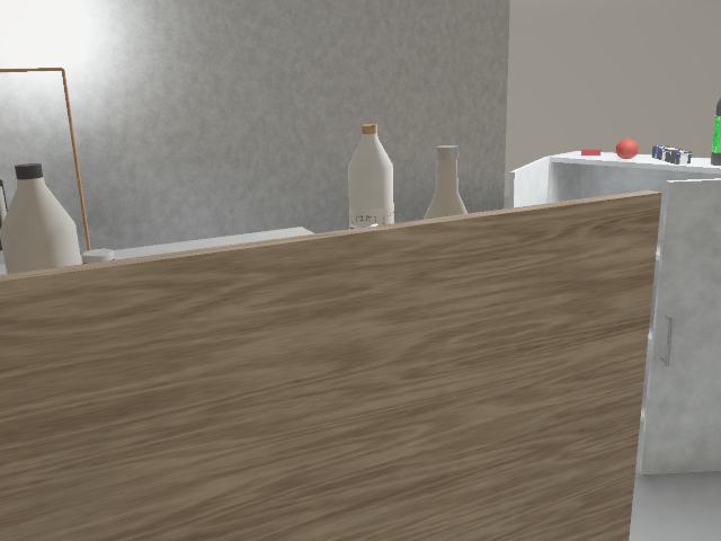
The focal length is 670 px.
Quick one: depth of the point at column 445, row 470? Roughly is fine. 0.7 m
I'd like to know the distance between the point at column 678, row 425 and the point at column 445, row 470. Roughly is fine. 1.6 m
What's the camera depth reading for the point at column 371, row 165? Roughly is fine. 1.3 m
